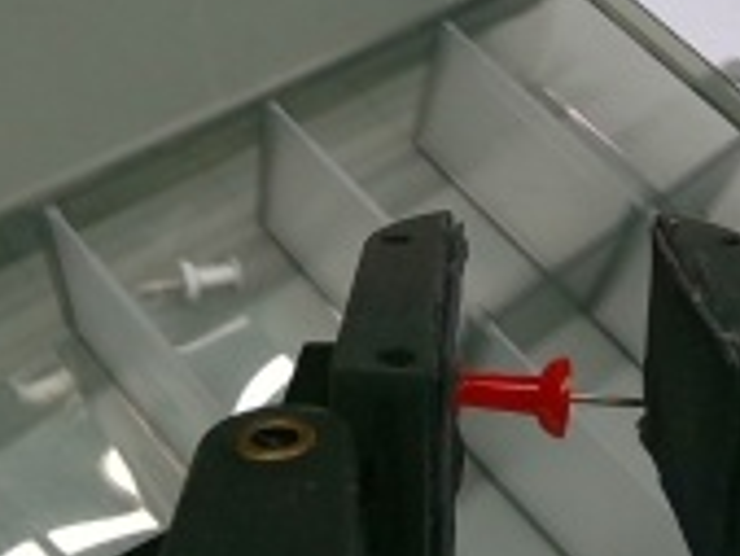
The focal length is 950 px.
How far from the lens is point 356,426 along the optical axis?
78mm

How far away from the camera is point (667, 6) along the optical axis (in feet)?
0.985

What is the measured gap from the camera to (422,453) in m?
0.078

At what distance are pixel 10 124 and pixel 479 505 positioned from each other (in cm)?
13.6

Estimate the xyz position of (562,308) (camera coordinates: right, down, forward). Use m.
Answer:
(0.047, 0.007, 0.225)

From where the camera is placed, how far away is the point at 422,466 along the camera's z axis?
7.8 cm

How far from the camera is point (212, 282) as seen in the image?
0.714 feet

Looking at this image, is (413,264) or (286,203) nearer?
(413,264)

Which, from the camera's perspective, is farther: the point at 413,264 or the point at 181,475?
the point at 181,475

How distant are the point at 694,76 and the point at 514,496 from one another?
0.363 ft

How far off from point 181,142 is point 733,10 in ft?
0.663

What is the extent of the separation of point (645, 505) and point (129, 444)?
0.332ft

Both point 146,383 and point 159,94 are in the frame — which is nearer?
point 146,383

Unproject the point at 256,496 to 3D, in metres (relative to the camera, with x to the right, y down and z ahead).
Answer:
(-0.008, 0.015, 0.068)

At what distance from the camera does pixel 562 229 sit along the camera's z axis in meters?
0.218

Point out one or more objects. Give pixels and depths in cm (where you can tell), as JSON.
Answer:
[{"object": "white pushpin", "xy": [203, 282], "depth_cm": 21.7}, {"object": "red pushpin", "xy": [510, 400]}]

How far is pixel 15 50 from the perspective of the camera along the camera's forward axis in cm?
24.3

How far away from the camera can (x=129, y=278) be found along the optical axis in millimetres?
215
